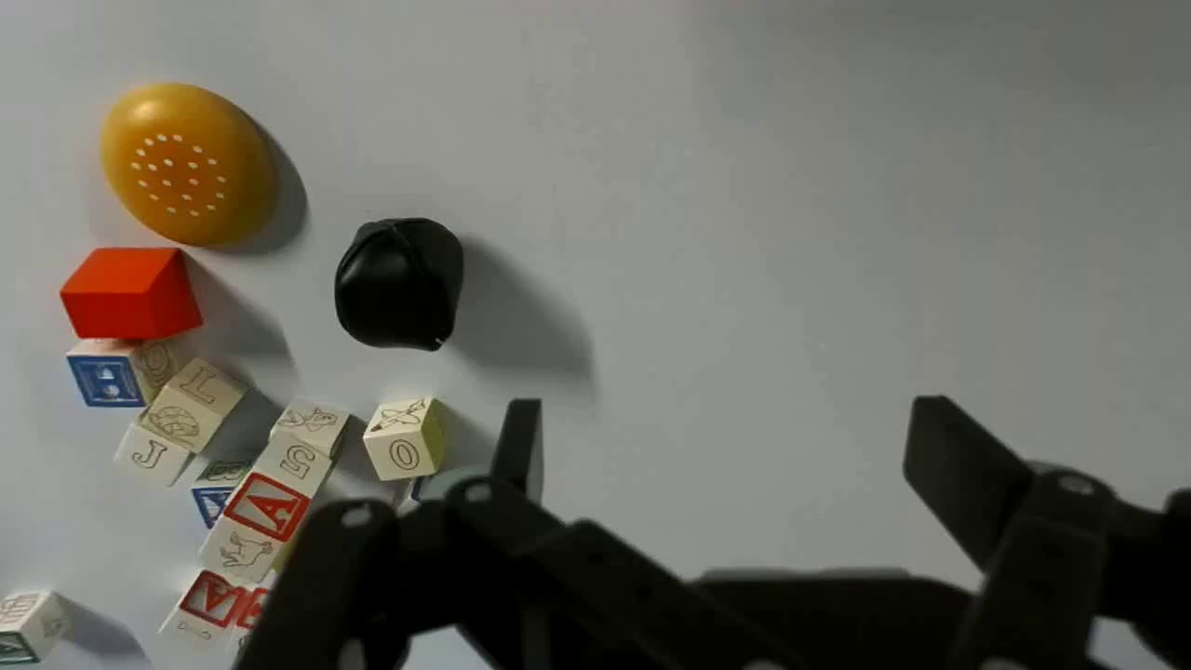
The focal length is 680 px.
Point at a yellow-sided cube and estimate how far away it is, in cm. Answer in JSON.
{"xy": [404, 438], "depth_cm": 34.0}
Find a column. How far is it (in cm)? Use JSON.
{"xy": [270, 507], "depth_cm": 34.7}
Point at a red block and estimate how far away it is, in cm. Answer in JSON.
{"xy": [129, 293], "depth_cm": 29.8}
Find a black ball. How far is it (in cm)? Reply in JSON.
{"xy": [397, 285], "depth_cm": 28.3}
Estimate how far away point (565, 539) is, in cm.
9.5
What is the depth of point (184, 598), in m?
0.405
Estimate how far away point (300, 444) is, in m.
0.341
